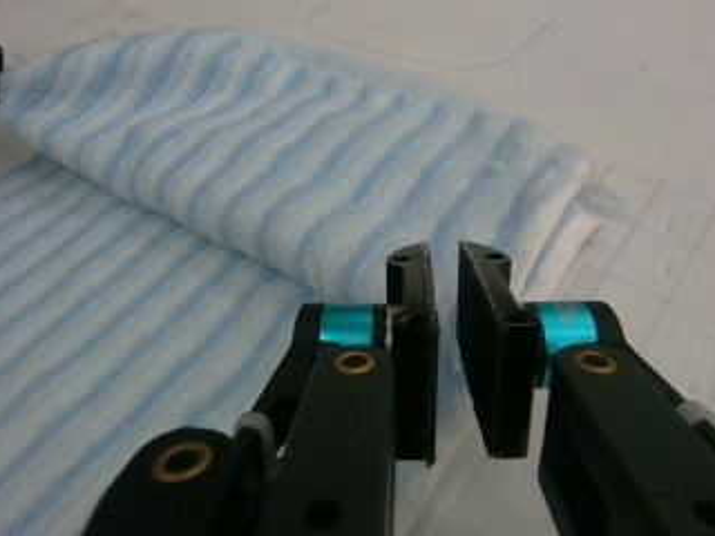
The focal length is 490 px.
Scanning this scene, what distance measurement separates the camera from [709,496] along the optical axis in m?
0.044

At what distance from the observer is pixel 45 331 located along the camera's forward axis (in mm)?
184

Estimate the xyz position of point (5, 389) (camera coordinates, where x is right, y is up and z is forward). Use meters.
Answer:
(-0.119, -0.041, 0.172)

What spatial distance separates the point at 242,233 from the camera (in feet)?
0.594

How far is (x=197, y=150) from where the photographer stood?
0.207 meters

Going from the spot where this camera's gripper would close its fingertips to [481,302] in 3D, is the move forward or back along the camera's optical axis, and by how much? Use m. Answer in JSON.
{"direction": "back", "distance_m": 0.024}

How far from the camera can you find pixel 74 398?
0.163m

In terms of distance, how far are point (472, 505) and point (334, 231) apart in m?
0.094

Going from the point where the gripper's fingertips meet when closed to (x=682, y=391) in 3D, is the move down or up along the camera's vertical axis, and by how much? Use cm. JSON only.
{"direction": "down", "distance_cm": 2.5}

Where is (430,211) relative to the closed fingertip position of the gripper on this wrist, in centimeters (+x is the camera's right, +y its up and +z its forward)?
(0.8, 2.8, 5.2)

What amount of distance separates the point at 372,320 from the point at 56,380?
137mm

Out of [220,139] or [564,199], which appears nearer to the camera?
[564,199]

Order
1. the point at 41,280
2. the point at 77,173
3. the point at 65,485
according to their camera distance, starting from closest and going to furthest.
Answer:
the point at 65,485 < the point at 41,280 < the point at 77,173

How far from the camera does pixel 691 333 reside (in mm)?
132

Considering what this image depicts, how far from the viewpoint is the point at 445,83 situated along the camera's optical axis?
0.773 ft

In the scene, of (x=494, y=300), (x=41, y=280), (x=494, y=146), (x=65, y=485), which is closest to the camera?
(x=494, y=300)

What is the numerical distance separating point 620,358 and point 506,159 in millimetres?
118

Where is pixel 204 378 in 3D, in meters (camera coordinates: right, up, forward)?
(-0.048, -0.035, 0.157)

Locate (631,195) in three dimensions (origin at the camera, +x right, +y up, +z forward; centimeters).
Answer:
(9.9, 2.6, 16.9)

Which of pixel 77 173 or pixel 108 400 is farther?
pixel 77 173

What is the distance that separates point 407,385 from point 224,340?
0.101 m

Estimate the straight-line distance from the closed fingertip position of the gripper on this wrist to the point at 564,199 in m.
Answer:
0.080

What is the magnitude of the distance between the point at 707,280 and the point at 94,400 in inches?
7.77

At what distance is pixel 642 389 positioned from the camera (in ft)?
0.197

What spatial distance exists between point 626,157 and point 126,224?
8.15 inches

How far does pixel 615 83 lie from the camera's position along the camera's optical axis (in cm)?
21.0

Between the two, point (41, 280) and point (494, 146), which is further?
point (41, 280)
